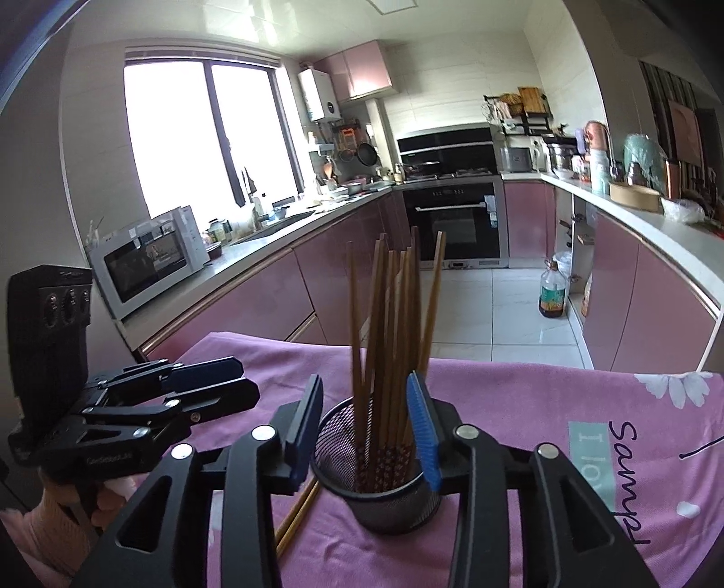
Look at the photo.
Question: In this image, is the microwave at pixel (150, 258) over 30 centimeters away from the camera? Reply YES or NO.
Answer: YES

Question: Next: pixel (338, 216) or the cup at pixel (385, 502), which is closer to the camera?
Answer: cup at pixel (385, 502)

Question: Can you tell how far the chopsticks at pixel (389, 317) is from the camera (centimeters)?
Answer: 19.0

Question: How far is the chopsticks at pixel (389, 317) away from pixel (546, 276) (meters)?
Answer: 1.618

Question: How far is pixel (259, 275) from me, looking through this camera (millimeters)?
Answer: 924

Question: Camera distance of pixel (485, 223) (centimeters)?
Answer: 198.8

